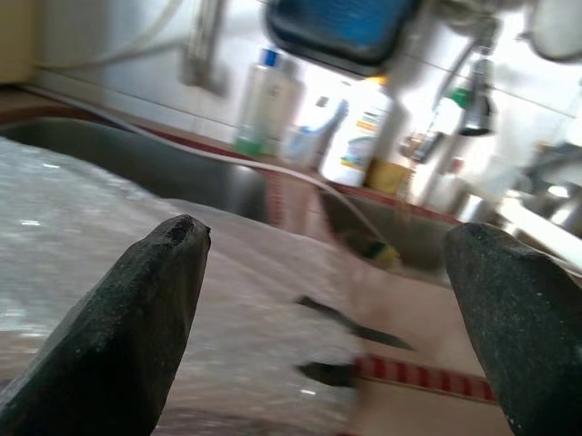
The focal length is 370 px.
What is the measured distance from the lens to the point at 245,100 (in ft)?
2.289

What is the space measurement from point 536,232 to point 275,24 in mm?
612

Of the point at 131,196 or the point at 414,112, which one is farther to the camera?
the point at 414,112

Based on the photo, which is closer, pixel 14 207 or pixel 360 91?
pixel 14 207

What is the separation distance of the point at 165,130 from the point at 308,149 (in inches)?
11.27

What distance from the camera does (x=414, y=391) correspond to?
0.279m

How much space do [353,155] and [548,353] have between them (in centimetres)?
67.6

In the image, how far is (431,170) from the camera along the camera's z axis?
29.56 inches

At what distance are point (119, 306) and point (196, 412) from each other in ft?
0.746

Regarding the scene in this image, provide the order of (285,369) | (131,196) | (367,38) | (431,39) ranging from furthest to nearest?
1. (431,39)
2. (367,38)
3. (131,196)
4. (285,369)

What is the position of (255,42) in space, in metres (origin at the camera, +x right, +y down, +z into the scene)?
(-0.068, -0.331, 0.709)

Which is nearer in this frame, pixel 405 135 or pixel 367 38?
pixel 367 38

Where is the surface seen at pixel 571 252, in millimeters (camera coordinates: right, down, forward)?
(458, 67, 585)

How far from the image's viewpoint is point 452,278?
0.320 ft

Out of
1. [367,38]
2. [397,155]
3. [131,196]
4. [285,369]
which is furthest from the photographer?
[397,155]

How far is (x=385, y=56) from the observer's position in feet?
2.105

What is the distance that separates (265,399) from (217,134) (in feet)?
2.015

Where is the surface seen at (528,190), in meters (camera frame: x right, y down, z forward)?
(0.490, -0.043, 0.739)

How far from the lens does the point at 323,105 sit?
668mm

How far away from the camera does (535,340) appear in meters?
0.065

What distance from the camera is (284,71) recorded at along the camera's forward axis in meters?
0.712

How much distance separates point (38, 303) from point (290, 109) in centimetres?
61.7

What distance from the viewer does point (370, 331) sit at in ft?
1.042
